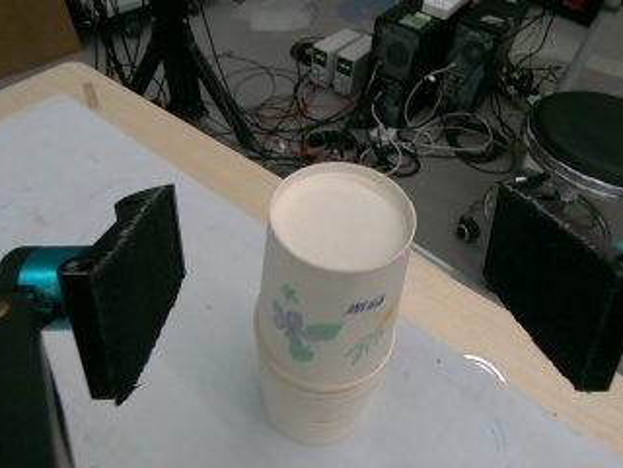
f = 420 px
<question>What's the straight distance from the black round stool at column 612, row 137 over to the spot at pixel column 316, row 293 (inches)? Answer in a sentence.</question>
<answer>Going straight from the black round stool at column 612, row 137 to the spot at pixel column 316, row 293 covers 37.6 in.</answer>
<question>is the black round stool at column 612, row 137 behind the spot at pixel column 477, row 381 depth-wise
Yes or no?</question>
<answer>Yes.</answer>
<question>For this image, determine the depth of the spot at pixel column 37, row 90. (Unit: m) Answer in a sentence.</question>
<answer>The spot at pixel column 37, row 90 has a depth from the camera of 0.538 m.</answer>
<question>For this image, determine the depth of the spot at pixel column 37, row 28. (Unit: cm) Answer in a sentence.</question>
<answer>Measured from the camera, the spot at pixel column 37, row 28 is 155.8 cm away.</answer>
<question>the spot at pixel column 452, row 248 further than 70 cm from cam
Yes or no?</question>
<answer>Yes.</answer>
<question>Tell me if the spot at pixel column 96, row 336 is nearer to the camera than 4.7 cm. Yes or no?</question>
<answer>No.</answer>
